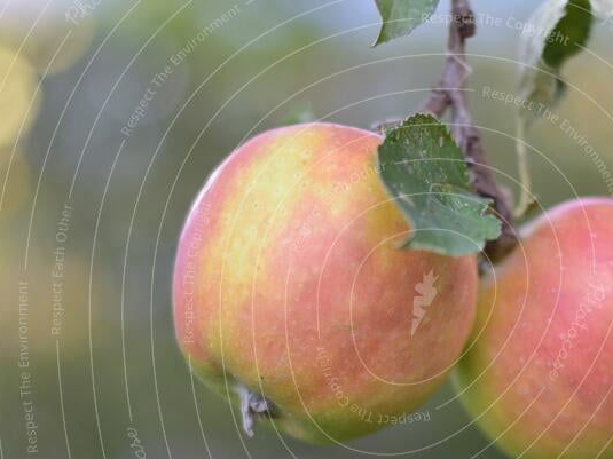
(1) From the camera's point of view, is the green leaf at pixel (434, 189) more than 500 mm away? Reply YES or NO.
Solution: NO
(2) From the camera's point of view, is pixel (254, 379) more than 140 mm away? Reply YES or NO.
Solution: YES
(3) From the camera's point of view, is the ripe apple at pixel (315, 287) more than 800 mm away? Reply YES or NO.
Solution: NO
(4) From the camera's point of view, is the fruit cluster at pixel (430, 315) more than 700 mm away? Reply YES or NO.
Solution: NO
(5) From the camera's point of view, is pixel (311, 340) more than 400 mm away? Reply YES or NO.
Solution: NO
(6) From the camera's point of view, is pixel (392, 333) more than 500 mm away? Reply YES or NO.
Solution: NO
